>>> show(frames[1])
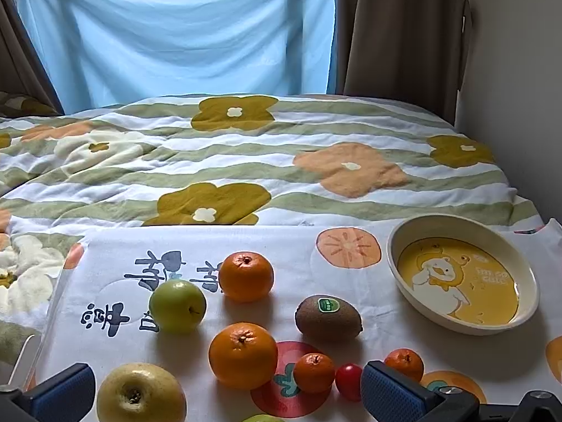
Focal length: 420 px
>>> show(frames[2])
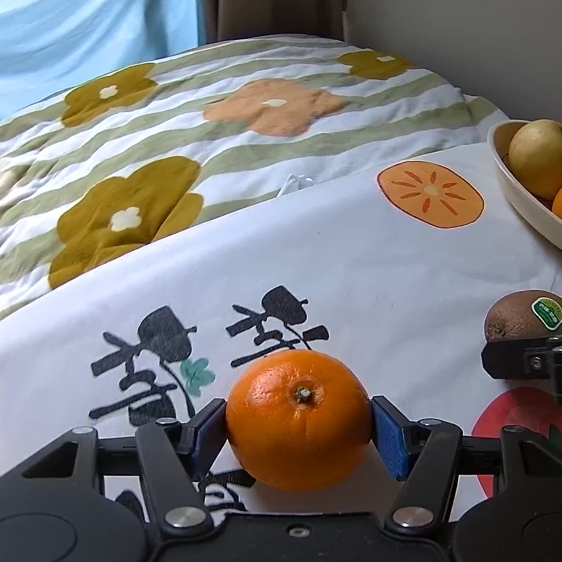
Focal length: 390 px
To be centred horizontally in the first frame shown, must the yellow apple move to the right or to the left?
Right
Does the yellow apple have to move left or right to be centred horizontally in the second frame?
Left
